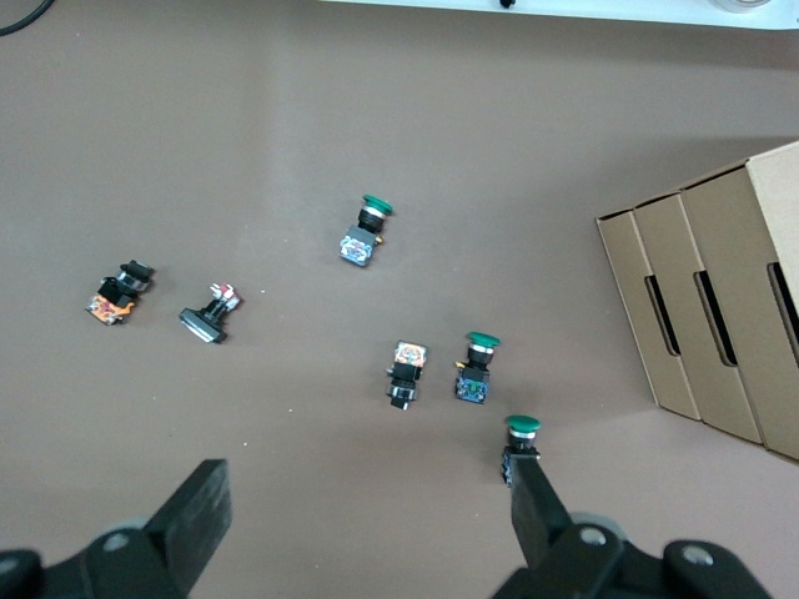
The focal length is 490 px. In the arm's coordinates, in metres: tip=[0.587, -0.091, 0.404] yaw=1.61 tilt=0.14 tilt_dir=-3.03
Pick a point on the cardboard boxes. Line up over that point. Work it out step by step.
Cardboard boxes: at (717, 306)
Where the gripper would land: (394, 361)
Gap right in the image ≈ 0.286 m
Gap up in the image ≈ 0.057 m
Image right, in the arm's axes = (cos(yaw), sin(yaw)) = (cos(1.61), sin(1.61)) = (-0.039, 0.999)
Image up, in the arm's axes = (-sin(yaw), cos(yaw)) = (-0.999, -0.039)
Move = gap right × image right + gap up × image up = 0.286 × (-0.039, 0.999) + 0.057 × (-0.999, -0.039) = (-0.068, 0.283) m
Goal = tip + move = (0.587, -0.091) + (-0.068, 0.283) = (0.519, 0.192) m
Distance to move = √((-0.068)² + 0.283²) = 0.291 m
Already lined up (within 0.02 m)? 0.291 ≥ 0.02, so no
